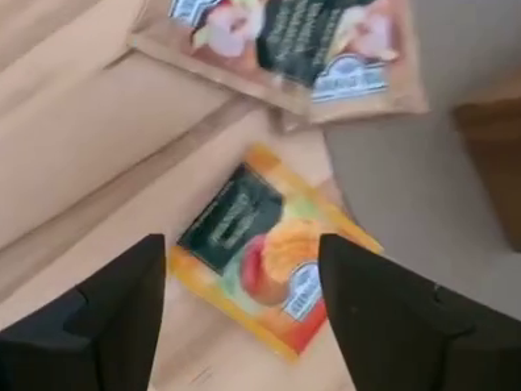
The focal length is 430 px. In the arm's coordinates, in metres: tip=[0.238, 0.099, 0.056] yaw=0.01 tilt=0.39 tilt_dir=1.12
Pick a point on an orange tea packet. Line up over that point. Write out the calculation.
Orange tea packet: pixel (245, 254)
Going straight down, the gripper lands at: (202, 227)
Gap right in the image ~ 0.019 m
Gap up in the image ~ -0.012 m
Image right, in the arm's axes = (cos(yaw), sin(yaw)) = (cos(0.01), sin(0.01)) = (1.000, 0.010)
Image up, in the arm's axes = (-sin(yaw), cos(yaw)) = (-0.010, 1.000)
Move = gap right * image right + gap up * image up = 0.019 * (1.000, 0.010) + (-0.012) * (-0.010, 1.000) = (0.019, -0.012) m
Goal = tip + move = (0.238, 0.099) + (0.019, -0.012) = (0.257, 0.087) m
Distance to move = sqrt(0.019**2 + (-0.012)**2) = 0.022 m
Lined up before the move (within 0.02 m)? 0.022 >= 0.02, so no
